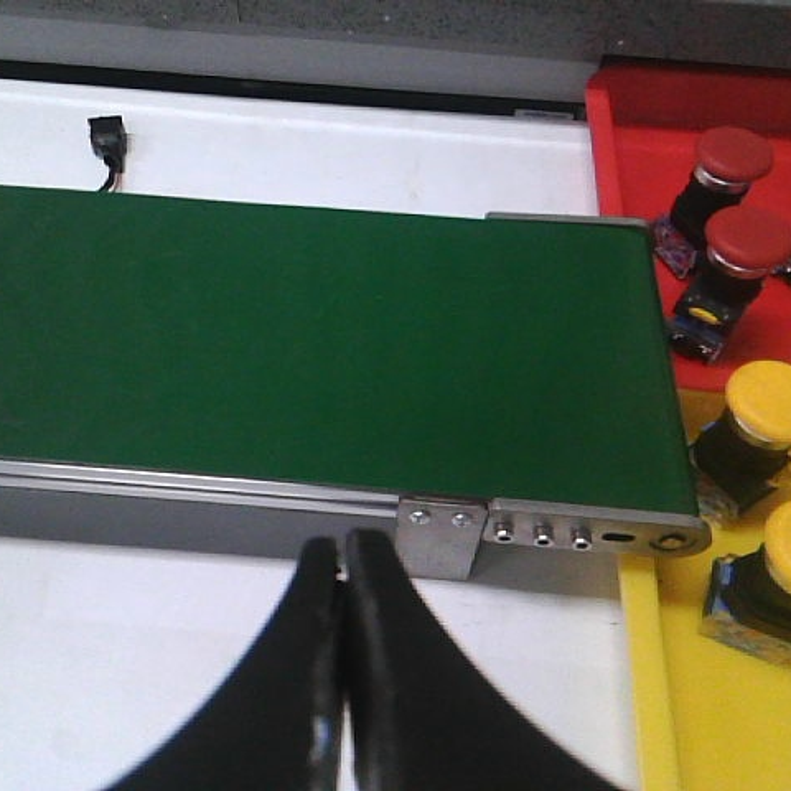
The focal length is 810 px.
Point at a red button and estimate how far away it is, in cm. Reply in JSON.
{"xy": [735, 155], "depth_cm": 40.1}
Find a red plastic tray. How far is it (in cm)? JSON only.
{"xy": [648, 111], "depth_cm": 52.1}
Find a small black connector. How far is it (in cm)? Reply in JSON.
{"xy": [106, 131], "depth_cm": 50.7}
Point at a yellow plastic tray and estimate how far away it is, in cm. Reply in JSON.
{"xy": [729, 720], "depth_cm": 31.6}
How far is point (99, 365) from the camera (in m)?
0.334
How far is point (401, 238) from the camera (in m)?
0.377
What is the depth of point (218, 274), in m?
0.364
